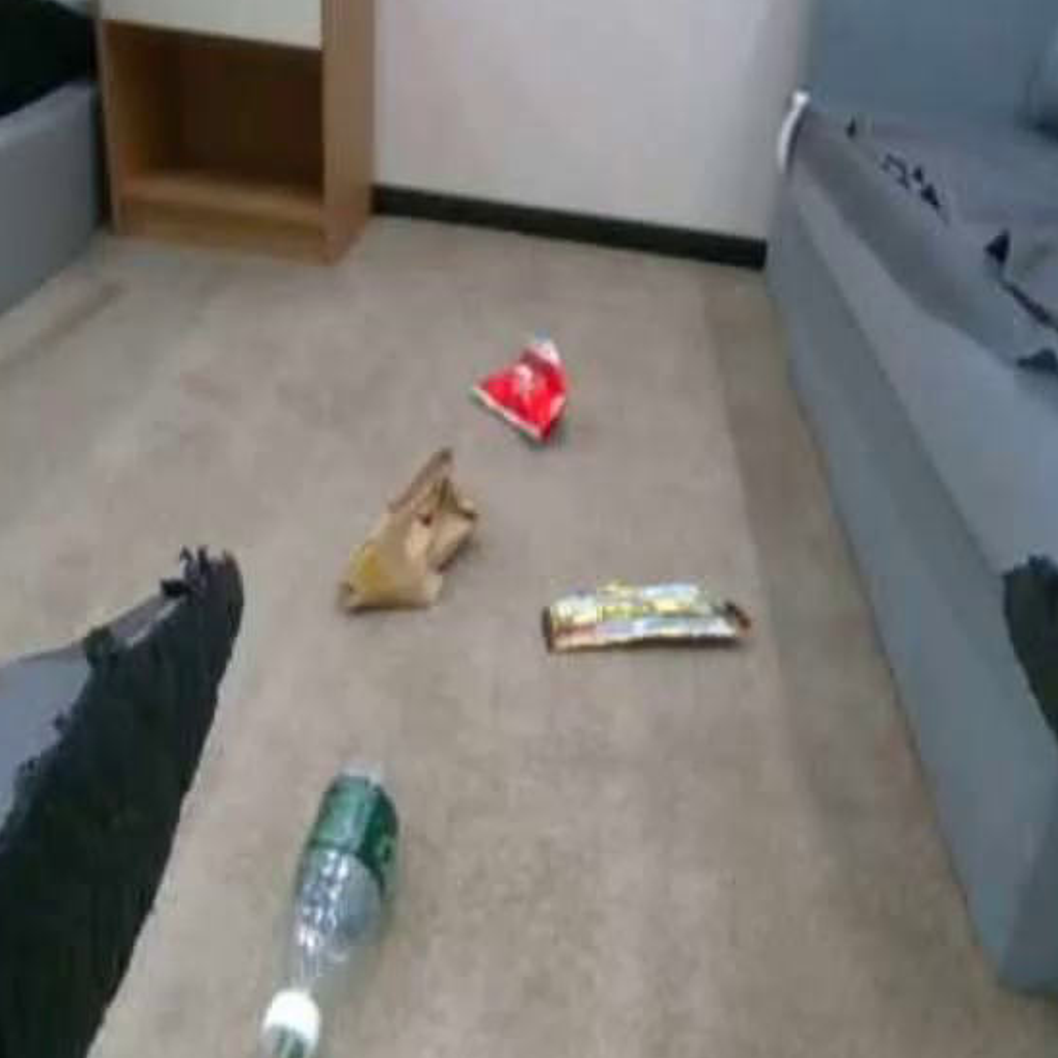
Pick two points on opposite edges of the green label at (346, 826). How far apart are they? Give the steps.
Real span ≈ 5.4 cm
Edges: (318, 816), (396, 844)
Span in pixels = √((396 − 318)² + (844 − 816)²) = 83 px
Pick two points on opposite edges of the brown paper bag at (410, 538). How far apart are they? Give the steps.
Real span ≈ 7.8 cm
Edges: (381, 517), (447, 565)
Span in pixels = √((447 − 381)² + (565 − 517)²) = 82 px
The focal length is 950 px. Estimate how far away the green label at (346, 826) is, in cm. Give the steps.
Distance from the camera = focal length × real span ÷ span in pixels = 950 × 5.4 ÷ 83 = 61.8 cm
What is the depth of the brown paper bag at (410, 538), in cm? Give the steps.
Distance from the camera = focal length × real span ÷ span in pixels = 950 × 7.8 ÷ 82 = 90.4 cm
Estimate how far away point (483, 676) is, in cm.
86.9
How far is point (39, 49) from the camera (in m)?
1.495
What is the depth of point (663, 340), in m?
1.590
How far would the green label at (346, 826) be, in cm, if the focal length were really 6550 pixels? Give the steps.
Distance from the camera = focal length × real span ÷ span in pixels = 6550 × 5.4 ÷ 83 = 426.1 cm
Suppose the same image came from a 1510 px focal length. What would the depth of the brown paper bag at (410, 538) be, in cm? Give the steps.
Distance from the camera = focal length × real span ÷ span in pixels = 1510 × 7.8 ÷ 82 = 143.6 cm
